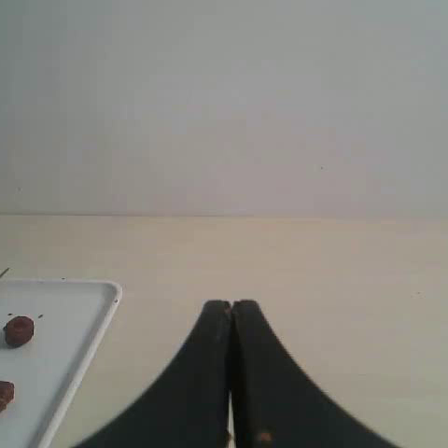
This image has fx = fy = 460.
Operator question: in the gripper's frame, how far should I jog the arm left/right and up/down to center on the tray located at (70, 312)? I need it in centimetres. It's 16.2 cm left and 20.1 cm down.
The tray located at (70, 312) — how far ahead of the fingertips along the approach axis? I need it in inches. Roughly 12.4 in.
